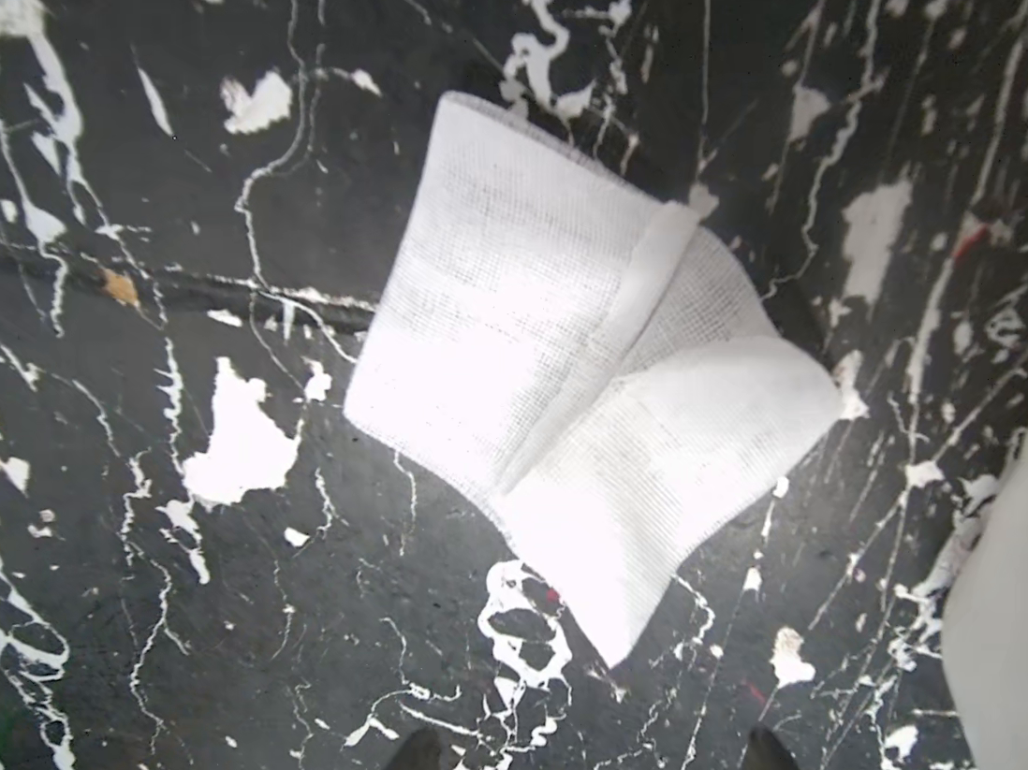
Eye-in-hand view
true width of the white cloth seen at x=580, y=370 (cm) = 8.8
